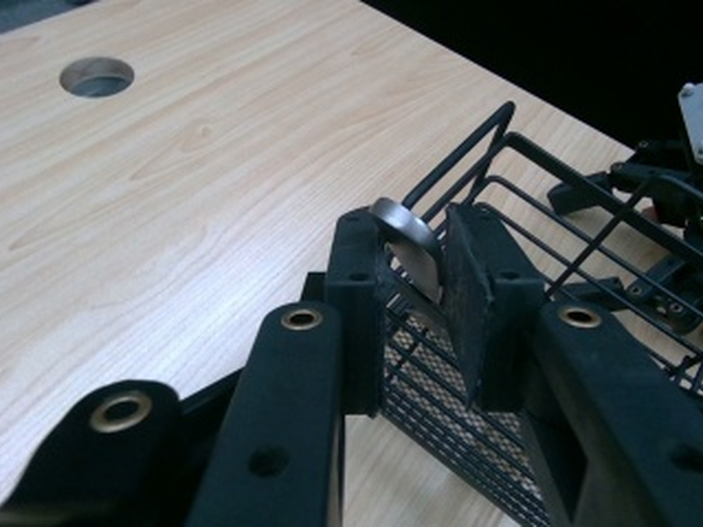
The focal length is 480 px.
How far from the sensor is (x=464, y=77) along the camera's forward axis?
16.22 inches

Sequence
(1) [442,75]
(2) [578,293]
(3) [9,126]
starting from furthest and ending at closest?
(1) [442,75] → (3) [9,126] → (2) [578,293]

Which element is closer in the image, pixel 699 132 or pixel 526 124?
pixel 699 132

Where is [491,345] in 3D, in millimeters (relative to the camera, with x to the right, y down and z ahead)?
(26, 15, 85)

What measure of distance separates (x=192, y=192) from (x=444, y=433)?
0.689 feet

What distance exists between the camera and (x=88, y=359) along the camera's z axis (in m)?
0.243

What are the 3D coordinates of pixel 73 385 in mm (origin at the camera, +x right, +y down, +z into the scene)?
(-131, 58, 235)

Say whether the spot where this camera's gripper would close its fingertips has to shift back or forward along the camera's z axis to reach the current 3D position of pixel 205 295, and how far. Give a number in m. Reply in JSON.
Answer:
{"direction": "forward", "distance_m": 0.162}

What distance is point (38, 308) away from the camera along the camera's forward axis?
256mm

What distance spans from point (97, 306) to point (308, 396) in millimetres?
235

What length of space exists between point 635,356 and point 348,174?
0.919 feet

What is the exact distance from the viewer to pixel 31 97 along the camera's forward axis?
34.4cm

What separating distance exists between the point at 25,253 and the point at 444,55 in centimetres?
35.6

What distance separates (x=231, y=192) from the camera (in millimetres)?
313

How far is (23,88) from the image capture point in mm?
347

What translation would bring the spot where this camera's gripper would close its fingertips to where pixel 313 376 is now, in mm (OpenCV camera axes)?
(-18, 20, -42)

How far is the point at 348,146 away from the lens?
34.8 cm

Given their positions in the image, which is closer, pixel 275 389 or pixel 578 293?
pixel 275 389

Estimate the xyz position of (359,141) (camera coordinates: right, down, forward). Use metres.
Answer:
(0.006, -0.090, 0.352)

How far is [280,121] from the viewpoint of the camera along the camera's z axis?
0.356m

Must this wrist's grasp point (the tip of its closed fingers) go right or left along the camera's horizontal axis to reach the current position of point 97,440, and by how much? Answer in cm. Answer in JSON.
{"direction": "left", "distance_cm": 4.3}

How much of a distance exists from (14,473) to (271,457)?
0.714 feet

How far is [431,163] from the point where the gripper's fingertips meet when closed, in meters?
0.255

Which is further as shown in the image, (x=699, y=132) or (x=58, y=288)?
(x=58, y=288)

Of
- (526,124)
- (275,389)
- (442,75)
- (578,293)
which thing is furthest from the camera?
(442,75)

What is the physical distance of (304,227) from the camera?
302mm

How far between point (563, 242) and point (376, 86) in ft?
0.640
